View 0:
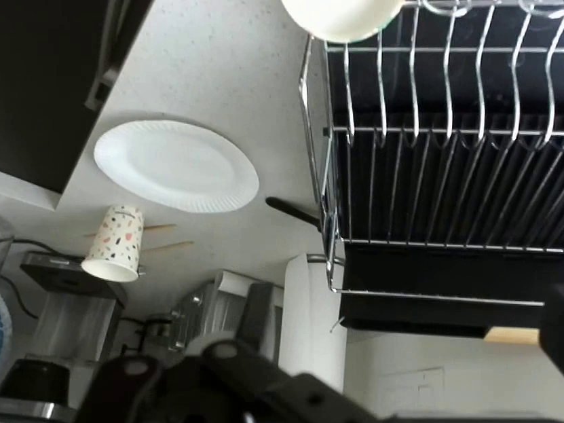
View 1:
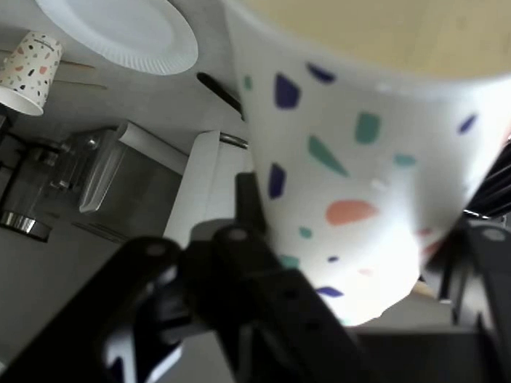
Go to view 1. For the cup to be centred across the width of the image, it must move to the right.
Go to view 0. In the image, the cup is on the left.
